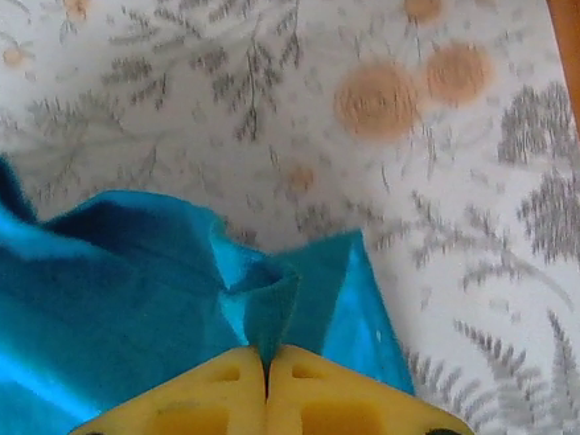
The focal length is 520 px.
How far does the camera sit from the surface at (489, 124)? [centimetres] Approximately 24.8 centimetres
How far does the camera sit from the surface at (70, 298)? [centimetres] Approximately 21.9 centimetres
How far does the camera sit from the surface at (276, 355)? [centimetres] Approximately 8.8 centimetres
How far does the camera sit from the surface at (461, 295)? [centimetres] Approximately 24.5 centimetres
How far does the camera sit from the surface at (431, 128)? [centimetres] Approximately 24.7 centimetres
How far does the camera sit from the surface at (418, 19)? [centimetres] Approximately 24.8 centimetres
